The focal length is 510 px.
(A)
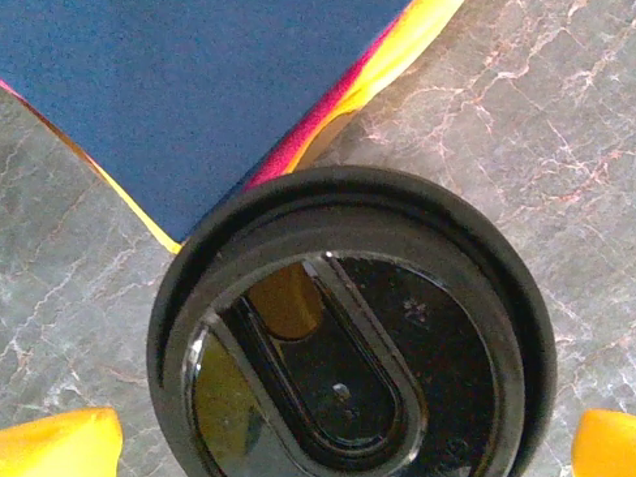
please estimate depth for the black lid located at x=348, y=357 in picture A 9.8 centimeters.
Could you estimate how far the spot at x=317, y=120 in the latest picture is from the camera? 15.2 centimeters.
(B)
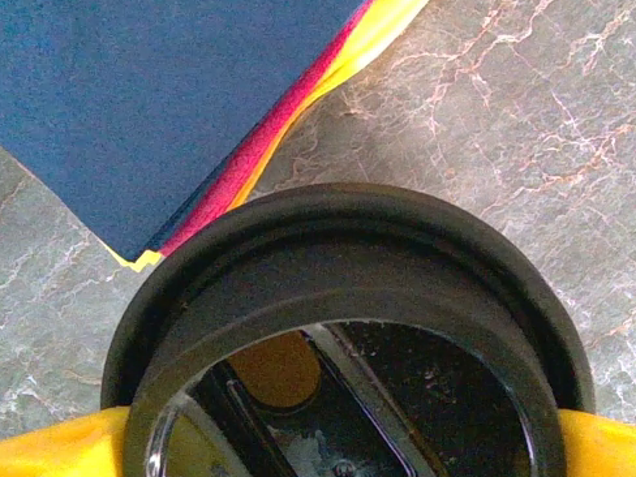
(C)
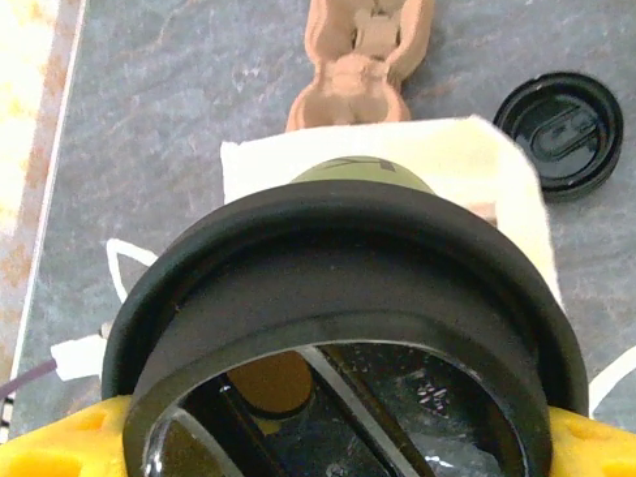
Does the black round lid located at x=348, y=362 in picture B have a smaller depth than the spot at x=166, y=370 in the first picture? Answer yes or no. Yes.
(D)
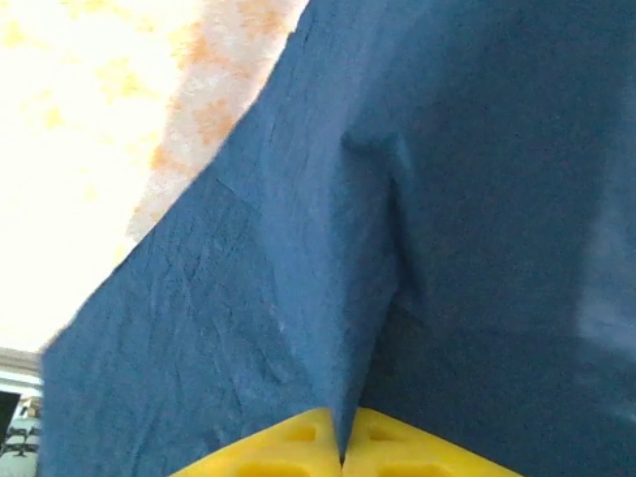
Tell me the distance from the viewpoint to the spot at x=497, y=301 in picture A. 9.4 centimeters.
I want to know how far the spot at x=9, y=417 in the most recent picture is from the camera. 81.5 centimeters.
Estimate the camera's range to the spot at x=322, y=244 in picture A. 9.3 centimeters.
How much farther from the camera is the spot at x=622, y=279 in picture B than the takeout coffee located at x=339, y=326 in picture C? 12.3 centimeters.
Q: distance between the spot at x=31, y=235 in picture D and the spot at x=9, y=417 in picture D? 35.6 centimeters.
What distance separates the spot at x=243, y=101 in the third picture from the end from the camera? 12.0 centimeters.
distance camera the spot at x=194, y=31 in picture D 61.4 centimeters.
